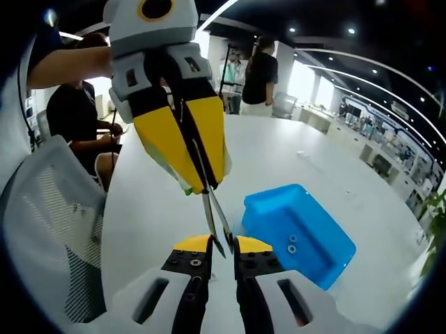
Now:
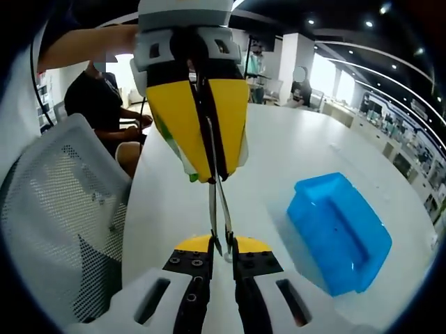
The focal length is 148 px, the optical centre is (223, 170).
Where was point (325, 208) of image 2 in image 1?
[283, 218]
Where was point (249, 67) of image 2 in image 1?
[226, 75]
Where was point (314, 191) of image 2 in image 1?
[268, 204]
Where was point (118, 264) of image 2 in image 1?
[98, 271]
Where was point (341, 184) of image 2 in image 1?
[299, 194]
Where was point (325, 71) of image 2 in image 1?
[304, 77]
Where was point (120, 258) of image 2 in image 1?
[98, 265]
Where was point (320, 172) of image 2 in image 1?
[282, 183]
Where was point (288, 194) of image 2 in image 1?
hidden
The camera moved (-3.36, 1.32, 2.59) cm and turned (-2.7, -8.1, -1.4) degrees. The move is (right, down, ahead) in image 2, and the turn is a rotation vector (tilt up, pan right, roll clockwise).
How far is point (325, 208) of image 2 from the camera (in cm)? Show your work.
Same point in image 1: (283, 218)
Lens distortion: too large to triangulate
Estimated depth ≈ 20.4 cm
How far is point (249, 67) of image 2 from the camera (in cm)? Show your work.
Same point in image 1: (226, 75)
Lens distortion: too large to triangulate
Estimated depth ≈ 151.0 cm
